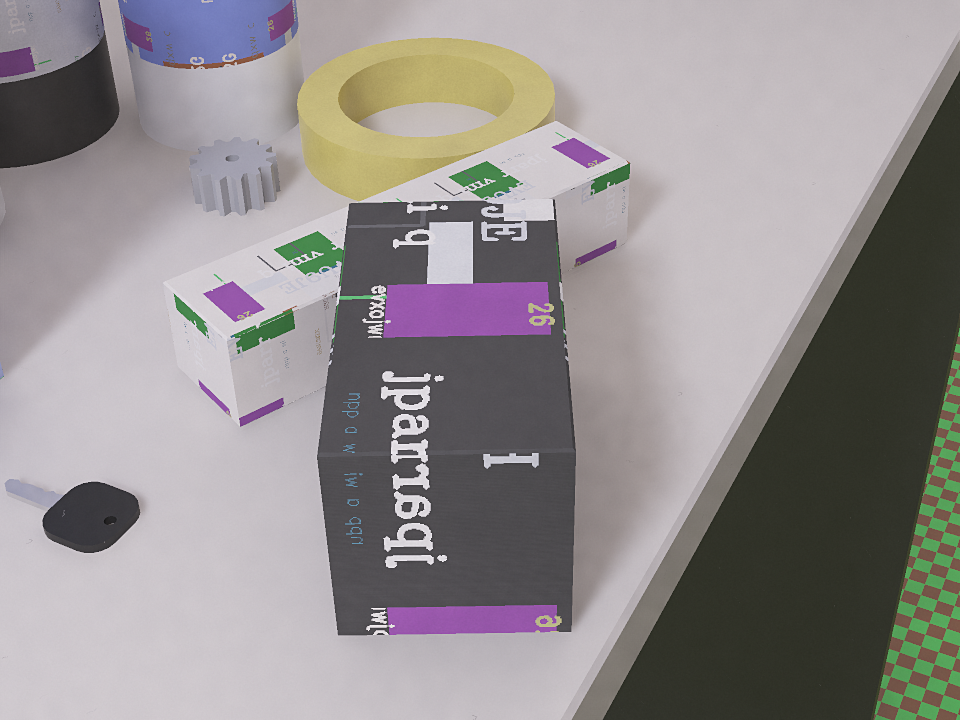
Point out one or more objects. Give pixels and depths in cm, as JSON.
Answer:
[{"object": "box", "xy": [449, 422], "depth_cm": 38.9}, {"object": "key", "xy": [81, 513], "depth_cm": 46.1}]

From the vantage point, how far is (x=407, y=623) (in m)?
0.419

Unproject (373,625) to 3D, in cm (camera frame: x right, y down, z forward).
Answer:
(-3.0, 7.6, 42.0)

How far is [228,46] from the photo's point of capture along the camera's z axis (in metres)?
0.619

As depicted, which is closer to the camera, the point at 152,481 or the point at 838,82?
the point at 152,481

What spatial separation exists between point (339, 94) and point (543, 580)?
0.985ft

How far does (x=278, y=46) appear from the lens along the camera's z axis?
635 mm

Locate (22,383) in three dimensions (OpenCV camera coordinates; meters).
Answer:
(-0.161, 0.008, 0.520)

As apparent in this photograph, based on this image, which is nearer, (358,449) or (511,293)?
(358,449)

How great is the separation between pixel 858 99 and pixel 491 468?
14.45 inches

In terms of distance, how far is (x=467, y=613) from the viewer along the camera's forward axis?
41.7 centimetres

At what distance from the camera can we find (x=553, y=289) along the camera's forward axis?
0.437 m

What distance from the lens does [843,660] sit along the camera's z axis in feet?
4.077

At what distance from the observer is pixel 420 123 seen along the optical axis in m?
0.664

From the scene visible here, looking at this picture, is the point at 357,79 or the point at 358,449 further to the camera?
the point at 357,79

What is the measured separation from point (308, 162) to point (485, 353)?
0.244 metres

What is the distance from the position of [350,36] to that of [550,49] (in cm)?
10.1

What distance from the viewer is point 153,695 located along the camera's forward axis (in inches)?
16.04
